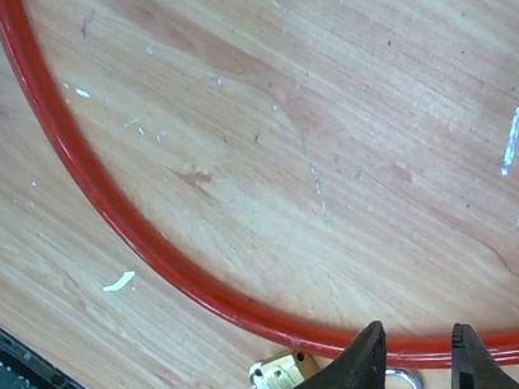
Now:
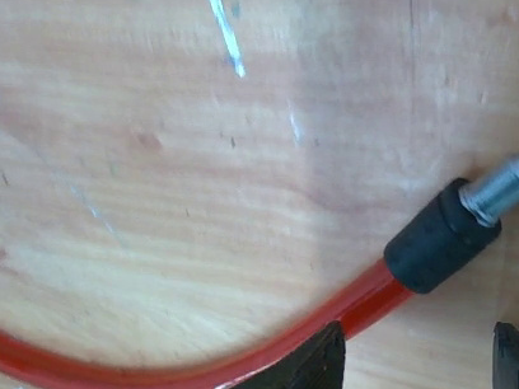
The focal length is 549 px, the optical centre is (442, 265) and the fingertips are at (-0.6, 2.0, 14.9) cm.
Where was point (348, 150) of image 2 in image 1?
out of view
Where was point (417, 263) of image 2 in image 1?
out of view
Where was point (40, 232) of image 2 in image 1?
[257, 181]
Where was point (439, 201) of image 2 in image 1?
out of view
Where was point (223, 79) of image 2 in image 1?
[489, 170]
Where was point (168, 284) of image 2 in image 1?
[345, 259]
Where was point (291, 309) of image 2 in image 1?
[437, 316]
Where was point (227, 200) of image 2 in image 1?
[437, 233]
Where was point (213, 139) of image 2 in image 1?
[455, 196]
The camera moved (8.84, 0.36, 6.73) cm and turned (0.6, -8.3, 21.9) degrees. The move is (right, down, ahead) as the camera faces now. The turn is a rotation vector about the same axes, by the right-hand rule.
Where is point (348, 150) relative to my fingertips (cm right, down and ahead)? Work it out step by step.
Same point in image 1: out of view, so can't triangulate
Depth ≈ 13.8 cm
Right of the camera = (x - centre x) * depth / focal length = (348 - 442) * 13.8 / 549 = -2.4 cm
Down from the camera = (y - centre y) * depth / focal length = (150 - 265) * 13.8 / 549 = -2.9 cm
From the fingertips = (right, down, depth) - fingertips = (-2.4, -2.9, 13.8) - (-0.6, 2.0, 14.9) = (-1.8, -4.9, -1.1) cm
Would closing now pinch that exact spot? no
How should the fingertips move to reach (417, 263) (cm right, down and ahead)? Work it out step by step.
Same point in image 1: out of view, so can't triangulate
Depth ≈ 13.6 cm
Right of the camera = (x - centre x) * depth / focal length = (417 - 442) * 13.6 / 549 = -0.6 cm
Down from the camera = (y - centre y) * depth / focal length = (263 - 265) * 13.6 / 549 = 0.0 cm
From the fingertips = (right, down, depth) - fingertips = (-0.6, 0.0, 13.6) - (-0.6, 2.0, 14.9) = (0.0, -2.0, -1.3) cm
Would closing now pinch that exact spot? no
